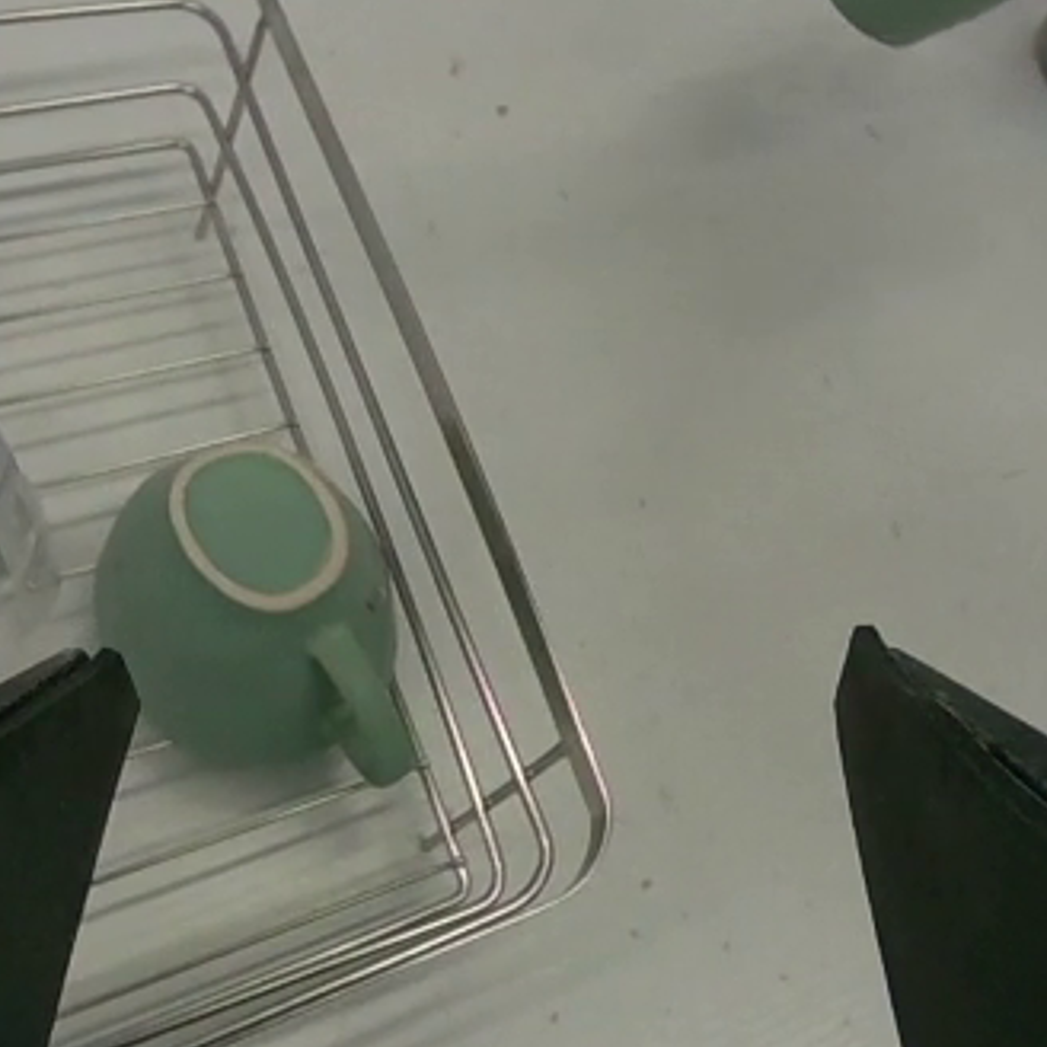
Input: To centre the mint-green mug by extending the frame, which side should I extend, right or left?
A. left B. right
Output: A
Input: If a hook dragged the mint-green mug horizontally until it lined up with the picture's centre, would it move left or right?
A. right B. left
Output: A
